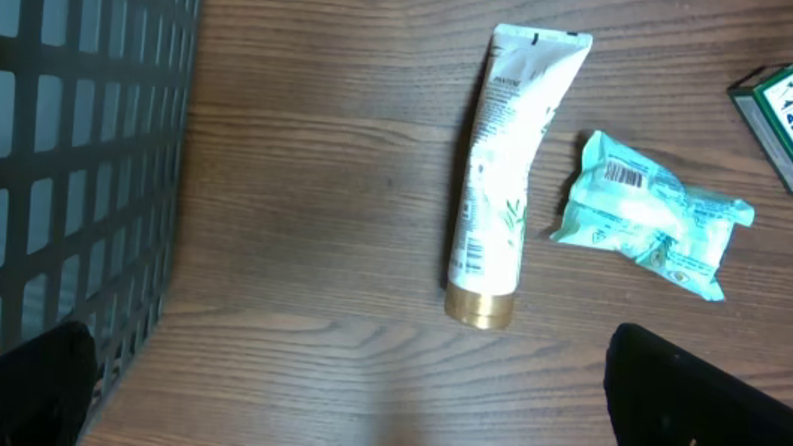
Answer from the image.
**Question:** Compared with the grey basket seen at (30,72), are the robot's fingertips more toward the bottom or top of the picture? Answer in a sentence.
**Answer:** The robot's fingertips are closer to the bottom edge than the grey basket seen at (30,72).

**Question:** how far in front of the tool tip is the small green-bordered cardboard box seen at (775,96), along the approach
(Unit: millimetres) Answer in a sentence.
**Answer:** The axial distance from the jaws to the small green-bordered cardboard box is 241 mm.

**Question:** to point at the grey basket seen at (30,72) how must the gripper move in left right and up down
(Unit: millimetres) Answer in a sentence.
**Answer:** To aim the arm at the grey basket, jog it 98 mm to the left and 35 mm up.

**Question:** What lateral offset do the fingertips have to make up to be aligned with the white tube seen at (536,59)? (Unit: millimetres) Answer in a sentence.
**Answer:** The lateral shift required before the jaws line up with the white tube is 124 mm to the right.

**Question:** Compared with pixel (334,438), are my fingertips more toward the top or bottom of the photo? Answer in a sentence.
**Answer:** The fingertips are closer to the top edge than pixel (334,438).

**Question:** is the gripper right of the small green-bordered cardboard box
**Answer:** No.

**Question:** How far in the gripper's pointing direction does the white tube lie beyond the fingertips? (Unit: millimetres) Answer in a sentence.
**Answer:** Measured along the approach axis, the fingertips are short of the white tube by 241 mm.

